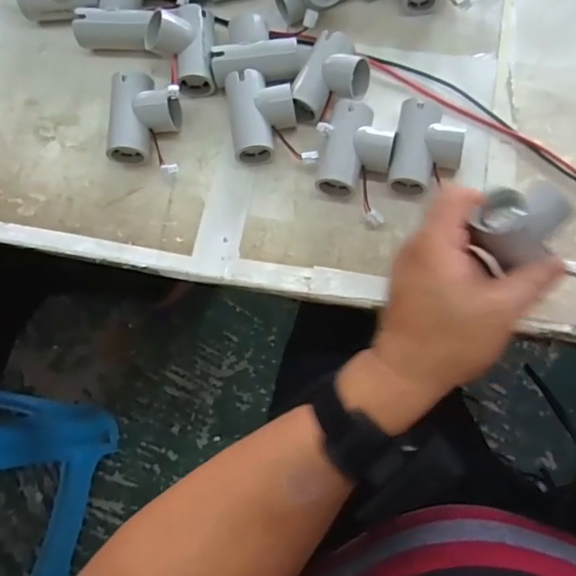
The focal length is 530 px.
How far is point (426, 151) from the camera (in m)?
0.412
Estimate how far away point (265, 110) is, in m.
0.429
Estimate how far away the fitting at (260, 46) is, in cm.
46.1
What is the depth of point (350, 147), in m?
0.418
